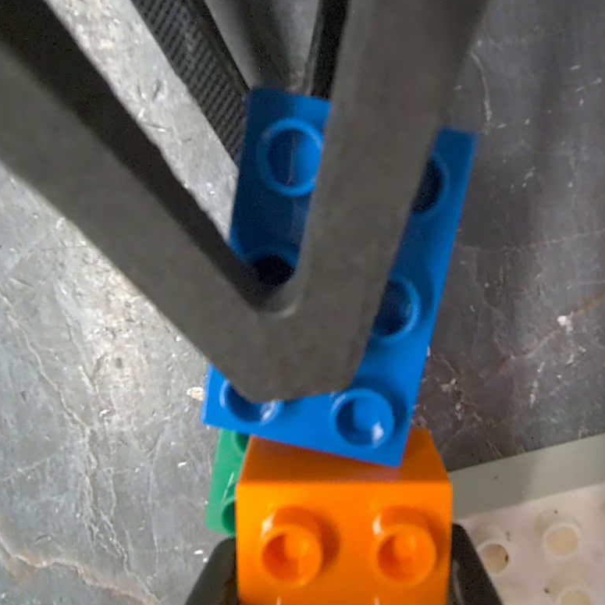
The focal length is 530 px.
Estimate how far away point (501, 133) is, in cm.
12.6
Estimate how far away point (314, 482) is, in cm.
8.0
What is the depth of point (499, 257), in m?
0.132
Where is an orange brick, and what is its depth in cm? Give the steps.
Position in the image: (343, 526)
Edge pixels: (240, 597), (445, 597)
Span in the image = 445 - 240 = 205 px
True span ≈ 3.2 cm
Depth = focal length * true span / span in the image = 530 * 3.2 / 205 = 8.3 cm
